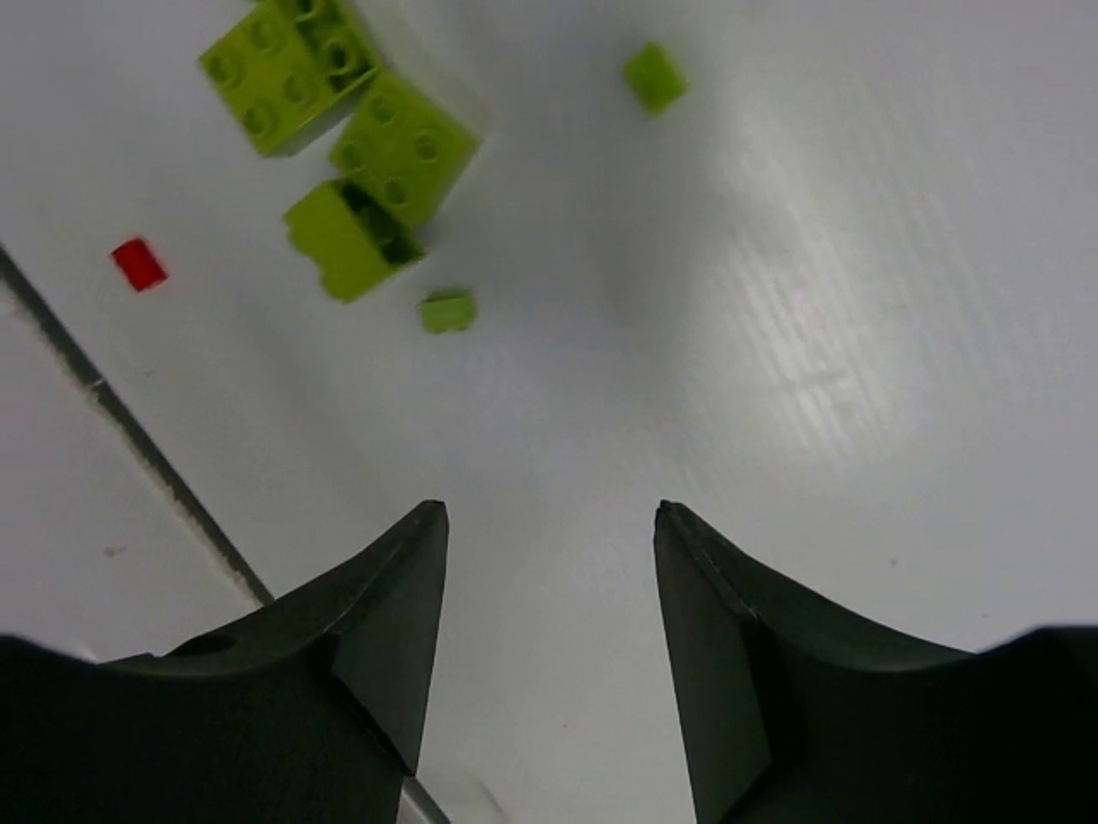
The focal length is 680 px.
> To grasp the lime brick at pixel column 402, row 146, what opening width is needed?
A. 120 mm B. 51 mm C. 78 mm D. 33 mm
D
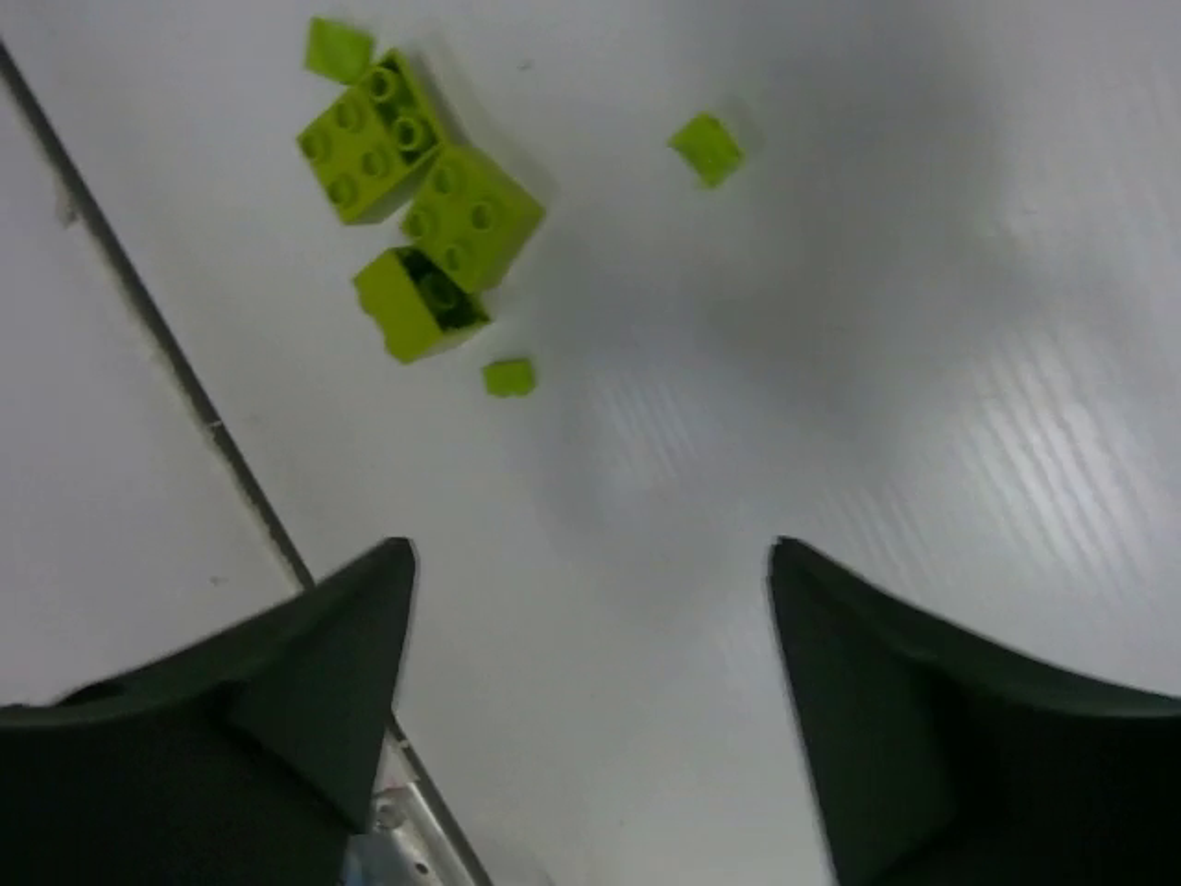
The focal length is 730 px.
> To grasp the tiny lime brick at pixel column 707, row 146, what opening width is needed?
18 mm
